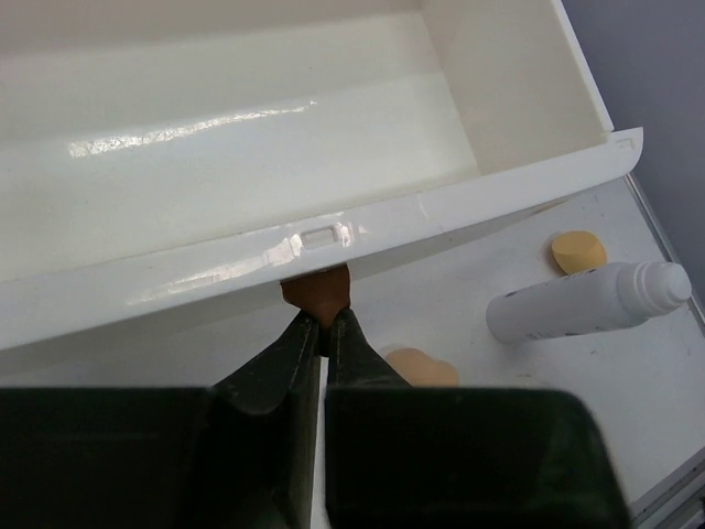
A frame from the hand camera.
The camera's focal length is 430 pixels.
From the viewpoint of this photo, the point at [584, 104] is 16 cm away.
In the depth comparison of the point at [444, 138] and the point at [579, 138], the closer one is the point at [579, 138].
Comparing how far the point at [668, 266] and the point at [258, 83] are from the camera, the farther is the point at [668, 266].
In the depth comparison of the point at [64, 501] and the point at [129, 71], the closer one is the point at [64, 501].
